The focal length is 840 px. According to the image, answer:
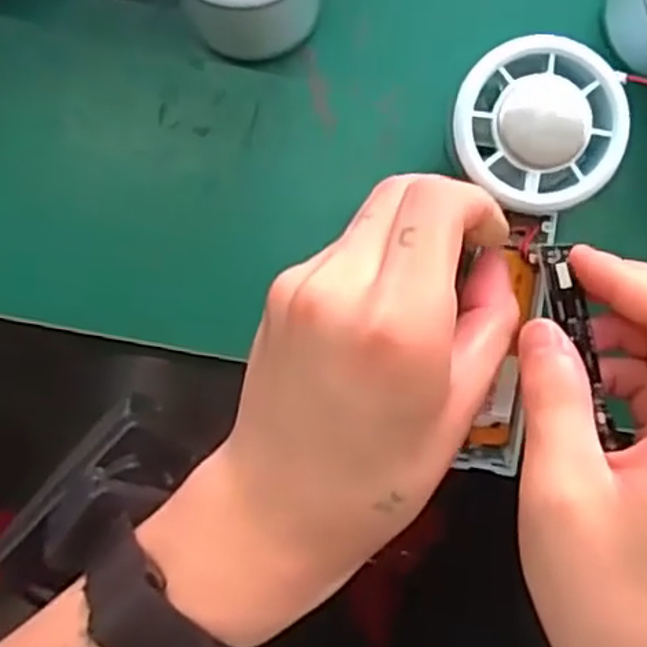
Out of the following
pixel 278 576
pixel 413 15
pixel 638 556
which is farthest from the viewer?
pixel 413 15

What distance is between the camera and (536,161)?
27.0 centimetres

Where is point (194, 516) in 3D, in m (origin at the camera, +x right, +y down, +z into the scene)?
(-0.040, 0.060, 0.281)

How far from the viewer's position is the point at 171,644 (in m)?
0.267

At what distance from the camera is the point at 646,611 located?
236mm

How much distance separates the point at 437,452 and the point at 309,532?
4.5 centimetres

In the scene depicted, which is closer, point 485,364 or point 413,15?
point 485,364

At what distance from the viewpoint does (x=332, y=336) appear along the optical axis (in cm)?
23.7

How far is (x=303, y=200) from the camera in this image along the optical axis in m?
0.333

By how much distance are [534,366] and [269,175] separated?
0.133m

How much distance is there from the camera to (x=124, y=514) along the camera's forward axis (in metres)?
0.293

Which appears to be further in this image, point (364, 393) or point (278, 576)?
point (278, 576)

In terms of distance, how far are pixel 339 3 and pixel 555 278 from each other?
143 mm

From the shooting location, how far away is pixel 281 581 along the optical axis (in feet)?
0.871

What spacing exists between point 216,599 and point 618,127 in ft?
0.640

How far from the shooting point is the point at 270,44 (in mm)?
325

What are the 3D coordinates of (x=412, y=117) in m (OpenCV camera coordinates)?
(0.035, -0.082, 0.325)

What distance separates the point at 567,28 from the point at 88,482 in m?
0.244

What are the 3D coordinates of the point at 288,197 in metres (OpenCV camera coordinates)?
(-0.014, -0.051, 0.335)

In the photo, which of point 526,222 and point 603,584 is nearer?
point 603,584

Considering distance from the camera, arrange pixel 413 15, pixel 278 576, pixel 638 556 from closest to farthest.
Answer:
1. pixel 638 556
2. pixel 278 576
3. pixel 413 15

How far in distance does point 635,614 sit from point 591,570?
0.053ft

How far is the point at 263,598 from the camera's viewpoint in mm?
267
